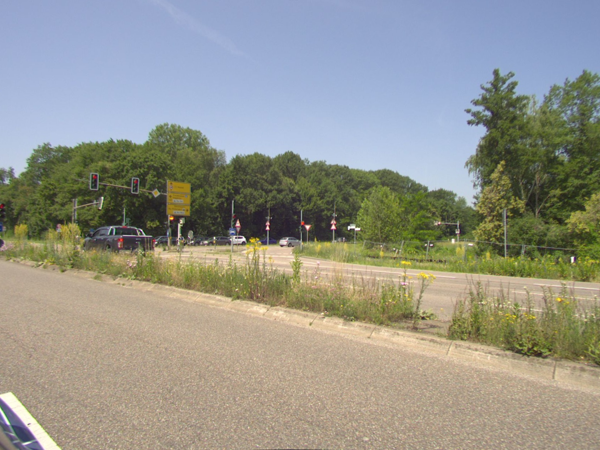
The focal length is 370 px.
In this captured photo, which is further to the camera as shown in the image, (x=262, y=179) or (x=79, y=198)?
(x=262, y=179)

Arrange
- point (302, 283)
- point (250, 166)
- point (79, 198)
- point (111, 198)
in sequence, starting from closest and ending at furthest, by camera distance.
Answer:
point (302, 283)
point (111, 198)
point (79, 198)
point (250, 166)

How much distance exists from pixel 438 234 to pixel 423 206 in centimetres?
373

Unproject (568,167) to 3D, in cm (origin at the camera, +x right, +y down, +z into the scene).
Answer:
(3379, -705, 4753)

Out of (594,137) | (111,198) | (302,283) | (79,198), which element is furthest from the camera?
(79,198)

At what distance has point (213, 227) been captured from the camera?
7752 cm

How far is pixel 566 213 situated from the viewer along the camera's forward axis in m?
43.3

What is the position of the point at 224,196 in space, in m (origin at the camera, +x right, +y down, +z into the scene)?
(-14.62, -5.32, 72.18)

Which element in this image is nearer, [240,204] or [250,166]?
[240,204]

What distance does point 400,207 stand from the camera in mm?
44232

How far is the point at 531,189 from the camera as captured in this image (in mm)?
51202

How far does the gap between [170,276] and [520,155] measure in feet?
159

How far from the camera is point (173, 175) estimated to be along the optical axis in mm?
66169

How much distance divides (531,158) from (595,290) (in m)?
34.4

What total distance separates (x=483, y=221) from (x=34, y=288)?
45009mm

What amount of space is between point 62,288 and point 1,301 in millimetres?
1567

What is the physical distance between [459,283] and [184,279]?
33.7ft

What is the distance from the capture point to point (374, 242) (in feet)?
135

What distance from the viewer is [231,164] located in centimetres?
7643

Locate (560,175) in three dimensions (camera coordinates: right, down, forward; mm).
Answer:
(37569, -6956, 54488)

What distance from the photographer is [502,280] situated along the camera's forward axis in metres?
16.1

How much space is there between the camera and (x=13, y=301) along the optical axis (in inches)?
309

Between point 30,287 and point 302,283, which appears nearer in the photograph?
point 30,287
